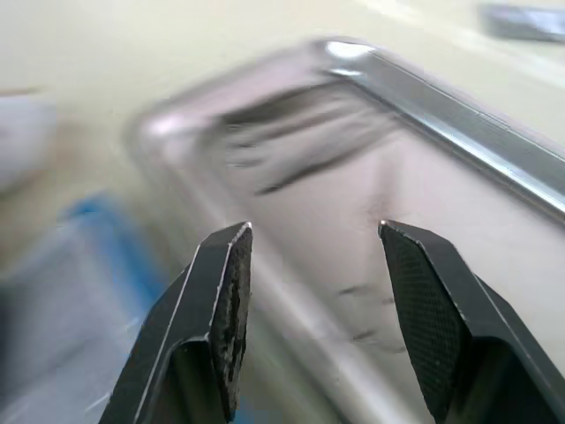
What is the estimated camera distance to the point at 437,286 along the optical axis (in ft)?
0.210

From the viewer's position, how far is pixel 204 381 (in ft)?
0.197

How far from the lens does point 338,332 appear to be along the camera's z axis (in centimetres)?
15.7

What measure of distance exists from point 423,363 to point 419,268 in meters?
0.019

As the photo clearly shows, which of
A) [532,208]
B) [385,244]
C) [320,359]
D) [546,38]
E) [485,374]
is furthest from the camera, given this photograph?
[546,38]

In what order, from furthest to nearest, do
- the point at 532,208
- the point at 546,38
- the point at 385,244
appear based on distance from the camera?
the point at 546,38
the point at 532,208
the point at 385,244

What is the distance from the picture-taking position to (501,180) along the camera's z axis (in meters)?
0.213

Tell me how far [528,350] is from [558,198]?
18.8cm

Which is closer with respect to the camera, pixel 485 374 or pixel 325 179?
pixel 485 374

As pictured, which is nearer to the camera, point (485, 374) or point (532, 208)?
point (485, 374)

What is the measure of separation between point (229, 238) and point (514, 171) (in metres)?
0.203

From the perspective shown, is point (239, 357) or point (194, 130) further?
point (194, 130)

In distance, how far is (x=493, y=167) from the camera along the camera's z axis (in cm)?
21.5

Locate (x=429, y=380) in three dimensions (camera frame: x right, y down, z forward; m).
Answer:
(0.029, 0.034, 0.068)

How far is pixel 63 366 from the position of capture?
0.463 ft

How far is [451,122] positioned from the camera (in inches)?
9.40

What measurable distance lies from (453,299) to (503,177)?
0.189m

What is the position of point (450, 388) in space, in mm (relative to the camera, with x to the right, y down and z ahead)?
(30, 32, 60)

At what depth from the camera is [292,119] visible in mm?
252

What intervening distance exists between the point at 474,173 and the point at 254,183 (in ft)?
0.460

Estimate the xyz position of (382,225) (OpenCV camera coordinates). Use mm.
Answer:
(29, 5, 100)

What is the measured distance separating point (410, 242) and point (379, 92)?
213 millimetres

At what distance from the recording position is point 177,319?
0.061 metres
